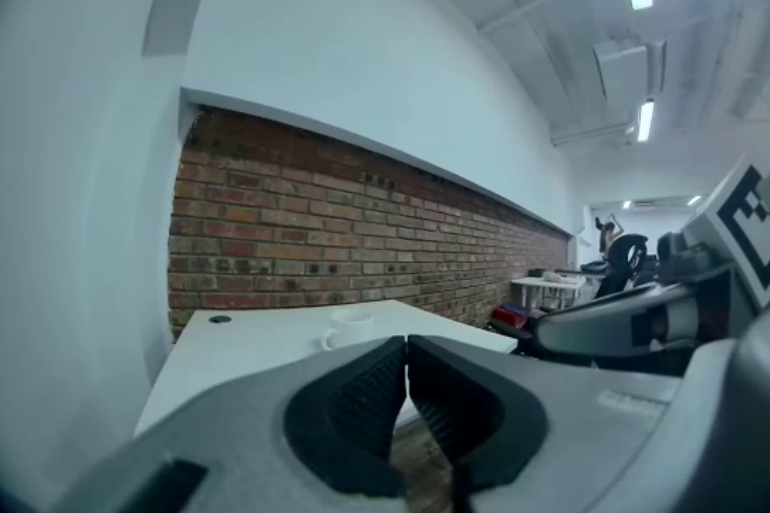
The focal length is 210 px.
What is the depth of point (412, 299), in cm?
108.6
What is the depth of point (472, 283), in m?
1.424
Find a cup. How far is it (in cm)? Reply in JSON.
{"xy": [351, 324], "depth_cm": 43.2}
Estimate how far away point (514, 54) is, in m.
1.654
